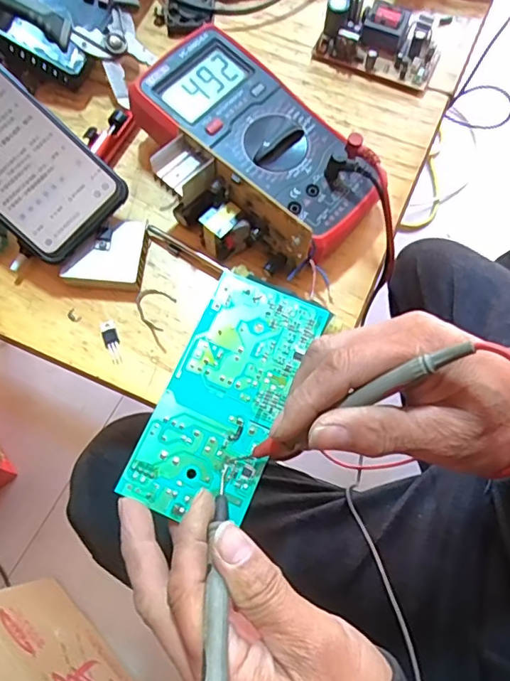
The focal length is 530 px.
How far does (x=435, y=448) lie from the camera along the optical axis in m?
0.25

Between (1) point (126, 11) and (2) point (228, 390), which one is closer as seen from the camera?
(2) point (228, 390)

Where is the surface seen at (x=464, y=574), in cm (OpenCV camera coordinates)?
(15.9, 17.7, 40.1)

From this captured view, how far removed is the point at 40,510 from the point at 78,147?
27.90 inches

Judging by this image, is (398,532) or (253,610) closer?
(253,610)

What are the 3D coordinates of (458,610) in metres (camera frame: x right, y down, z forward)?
(0.149, 0.198, 0.387)

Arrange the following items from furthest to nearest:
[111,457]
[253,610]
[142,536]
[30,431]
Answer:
[30,431], [111,457], [142,536], [253,610]

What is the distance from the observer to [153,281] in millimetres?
381

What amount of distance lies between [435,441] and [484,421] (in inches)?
1.00

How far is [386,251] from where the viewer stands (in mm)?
377

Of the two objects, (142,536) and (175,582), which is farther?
(142,536)

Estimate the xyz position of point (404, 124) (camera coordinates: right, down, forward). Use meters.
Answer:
(0.120, -0.174, 0.425)

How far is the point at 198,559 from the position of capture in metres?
0.24

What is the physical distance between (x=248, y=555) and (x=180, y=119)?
0.932ft

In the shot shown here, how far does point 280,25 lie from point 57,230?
0.27 m

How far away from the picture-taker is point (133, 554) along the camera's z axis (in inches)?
10.64

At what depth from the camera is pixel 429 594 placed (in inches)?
15.61

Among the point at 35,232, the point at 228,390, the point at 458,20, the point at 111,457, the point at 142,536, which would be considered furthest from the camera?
the point at 458,20

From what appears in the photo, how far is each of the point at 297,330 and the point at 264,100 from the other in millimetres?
172

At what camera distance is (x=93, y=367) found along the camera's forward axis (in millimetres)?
359

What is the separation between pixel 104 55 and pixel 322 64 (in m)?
0.17

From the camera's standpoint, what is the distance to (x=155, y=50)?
44.3cm

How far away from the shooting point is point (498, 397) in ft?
0.81
